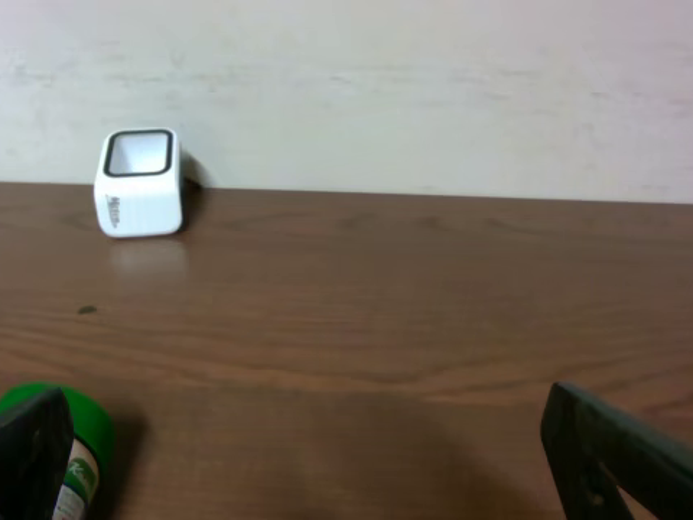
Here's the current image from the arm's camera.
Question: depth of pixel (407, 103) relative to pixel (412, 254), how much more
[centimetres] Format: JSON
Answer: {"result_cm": 7.4}

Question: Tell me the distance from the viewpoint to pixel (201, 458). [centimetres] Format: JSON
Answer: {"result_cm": 26.8}

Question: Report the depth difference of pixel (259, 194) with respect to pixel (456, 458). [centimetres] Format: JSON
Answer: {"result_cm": 31.1}

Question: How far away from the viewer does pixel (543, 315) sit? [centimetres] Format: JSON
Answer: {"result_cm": 40.5}

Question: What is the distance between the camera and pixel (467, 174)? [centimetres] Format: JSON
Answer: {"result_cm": 59.7}

